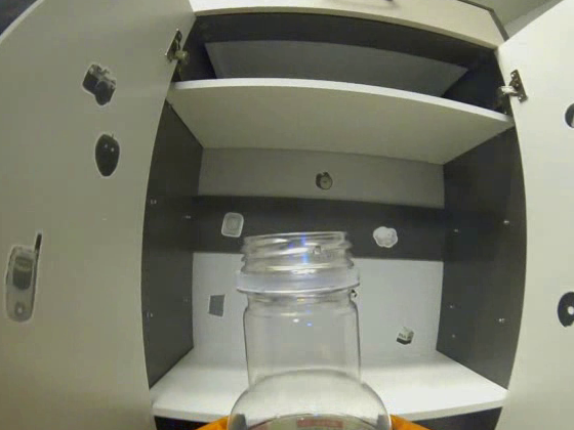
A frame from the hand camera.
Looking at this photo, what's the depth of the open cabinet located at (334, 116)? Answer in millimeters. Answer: 474 millimeters or so.
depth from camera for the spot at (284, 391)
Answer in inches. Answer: Maybe 3.6 inches.
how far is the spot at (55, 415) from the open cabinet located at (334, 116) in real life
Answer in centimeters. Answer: About 51.3 centimeters, straight-line.
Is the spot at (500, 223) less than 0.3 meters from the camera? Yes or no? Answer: no
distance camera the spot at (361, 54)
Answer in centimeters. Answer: The spot at (361, 54) sits about 51.8 centimeters away.
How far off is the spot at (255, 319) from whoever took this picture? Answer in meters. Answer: 0.097 meters from the camera.
